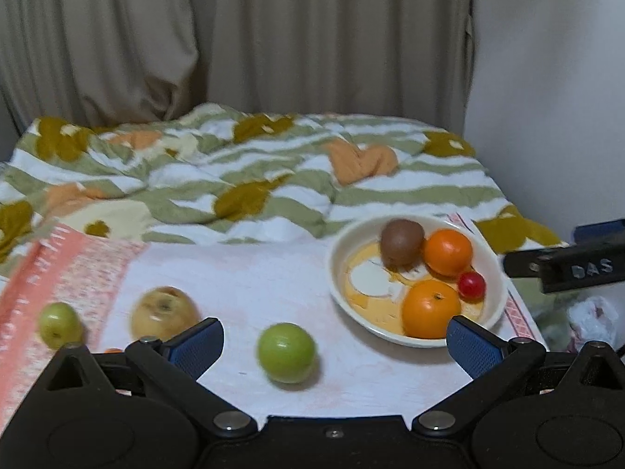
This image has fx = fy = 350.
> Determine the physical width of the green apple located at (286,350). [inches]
1.9 inches.
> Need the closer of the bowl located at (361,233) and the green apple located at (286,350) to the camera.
The green apple.
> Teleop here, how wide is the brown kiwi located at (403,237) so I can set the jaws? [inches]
1.9 inches.
